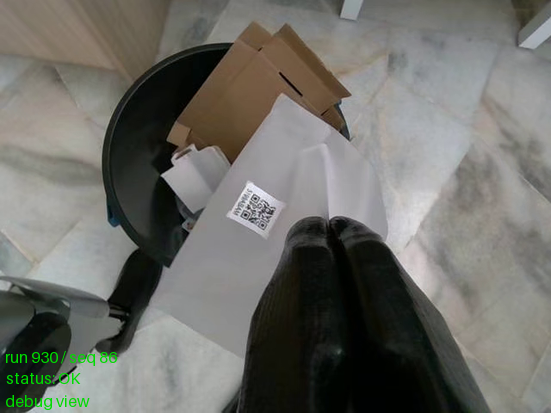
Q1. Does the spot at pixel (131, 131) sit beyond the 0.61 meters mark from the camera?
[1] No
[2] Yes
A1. [1] No

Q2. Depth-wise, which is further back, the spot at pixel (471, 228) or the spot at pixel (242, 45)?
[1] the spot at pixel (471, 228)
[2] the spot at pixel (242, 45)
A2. [1] the spot at pixel (471, 228)

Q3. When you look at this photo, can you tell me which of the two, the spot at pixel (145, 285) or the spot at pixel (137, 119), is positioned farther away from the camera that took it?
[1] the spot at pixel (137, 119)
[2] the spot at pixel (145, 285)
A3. [2] the spot at pixel (145, 285)

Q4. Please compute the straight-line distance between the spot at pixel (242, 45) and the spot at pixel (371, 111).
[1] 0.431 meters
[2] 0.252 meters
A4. [1] 0.431 meters

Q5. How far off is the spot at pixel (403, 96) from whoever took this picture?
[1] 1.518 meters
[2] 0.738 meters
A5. [2] 0.738 meters

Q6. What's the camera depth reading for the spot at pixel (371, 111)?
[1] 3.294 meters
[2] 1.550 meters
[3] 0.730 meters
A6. [3] 0.730 meters

